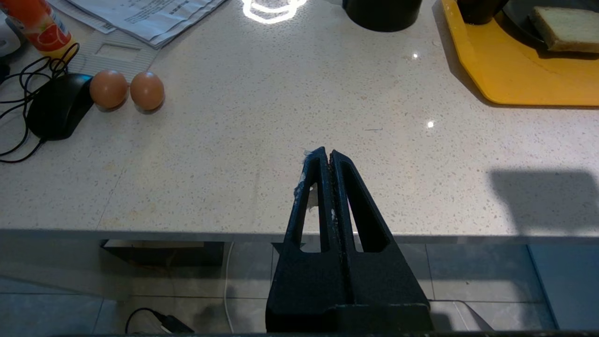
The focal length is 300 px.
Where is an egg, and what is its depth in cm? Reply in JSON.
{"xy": [146, 83], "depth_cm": 42.3}
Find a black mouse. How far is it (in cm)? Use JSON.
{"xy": [61, 103], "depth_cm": 42.8}
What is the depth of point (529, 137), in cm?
42.8
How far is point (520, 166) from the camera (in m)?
0.404
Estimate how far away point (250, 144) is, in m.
0.417
